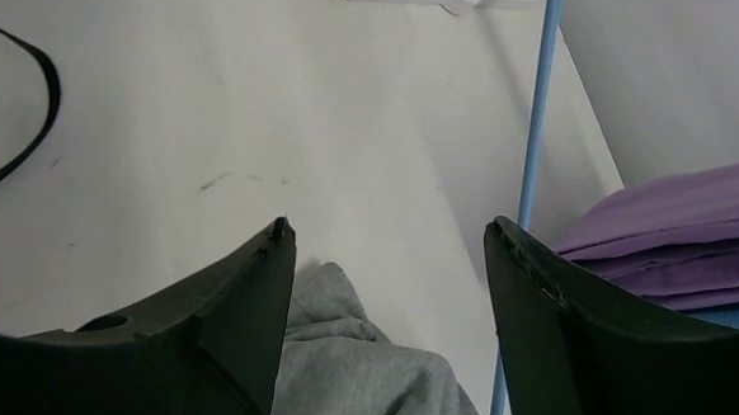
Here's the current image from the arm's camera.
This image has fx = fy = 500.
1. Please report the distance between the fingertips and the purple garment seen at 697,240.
25.8 centimeters
